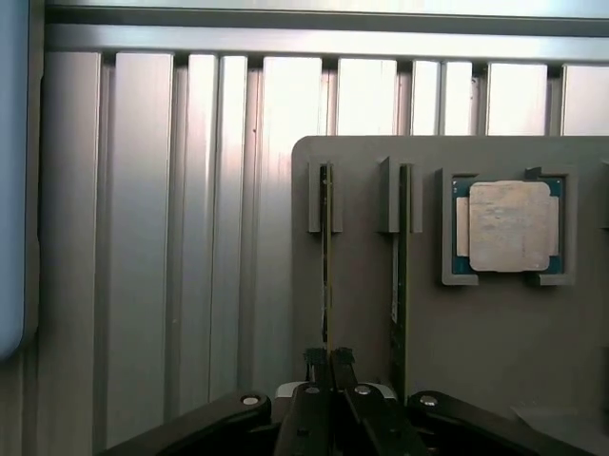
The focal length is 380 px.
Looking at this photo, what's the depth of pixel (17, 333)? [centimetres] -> 17 cm.
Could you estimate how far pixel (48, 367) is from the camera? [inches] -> The depth is 8 in.
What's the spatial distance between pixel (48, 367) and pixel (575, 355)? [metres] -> About 0.28 m apart.
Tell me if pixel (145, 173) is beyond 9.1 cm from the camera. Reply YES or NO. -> YES
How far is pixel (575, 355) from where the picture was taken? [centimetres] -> Looks like 19 cm.
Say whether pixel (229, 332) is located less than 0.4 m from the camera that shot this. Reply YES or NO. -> YES
